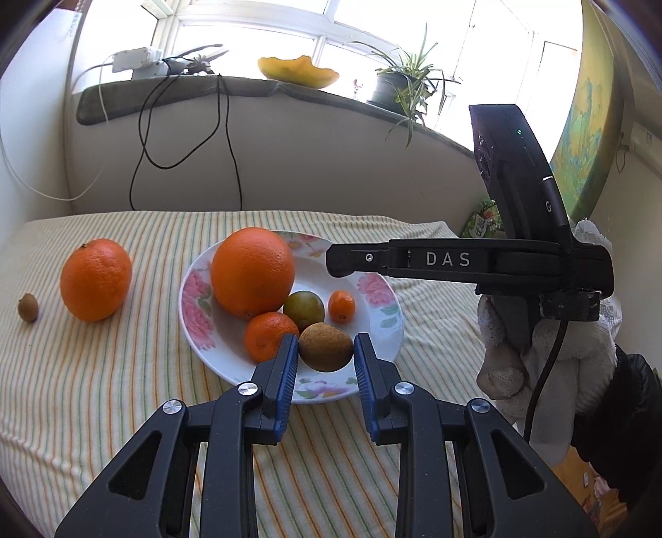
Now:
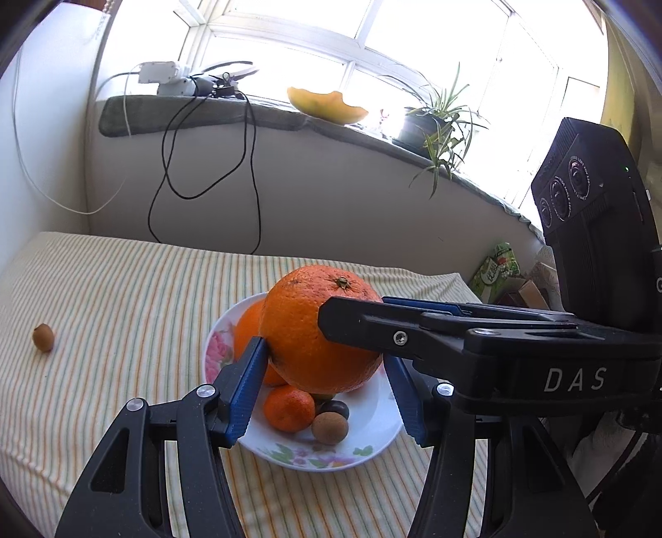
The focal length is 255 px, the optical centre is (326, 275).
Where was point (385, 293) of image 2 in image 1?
[368, 237]
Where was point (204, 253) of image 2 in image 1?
[184, 213]
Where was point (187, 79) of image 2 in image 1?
[159, 61]
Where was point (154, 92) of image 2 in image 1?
[128, 78]
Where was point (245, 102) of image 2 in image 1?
[217, 75]
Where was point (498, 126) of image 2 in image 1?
[475, 90]
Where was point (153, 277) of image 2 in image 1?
[135, 239]
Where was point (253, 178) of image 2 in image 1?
[229, 143]
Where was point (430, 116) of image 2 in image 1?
[400, 74]
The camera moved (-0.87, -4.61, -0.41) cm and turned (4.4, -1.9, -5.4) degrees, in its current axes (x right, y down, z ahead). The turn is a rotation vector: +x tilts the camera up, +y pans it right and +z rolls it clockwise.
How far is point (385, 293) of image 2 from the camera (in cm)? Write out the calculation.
Match in image 1: (368, 237)
Lens distortion: small
With the camera's turn undone = (368, 237) rotated by (-4.4, 1.9, 5.4) degrees = (379, 261)
Disparity in y = 261 − 293 = -32 px
Pixels from centre = 261 − 275 = -14 px
Depth = (focal length × move down − pixels from centre × move ahead) / disparity = (255 × (-4.61) − (-14) × (-0.41)) / (-32) = (-1175.55 − 5.74) / (-32) = -1181.29 / (-32) = 36.9 cm
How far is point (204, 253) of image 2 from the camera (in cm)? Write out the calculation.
Match in image 1: (184, 213)
Lens distortion: too large to triangulate
Depth by eye ≈ 31.0 cm
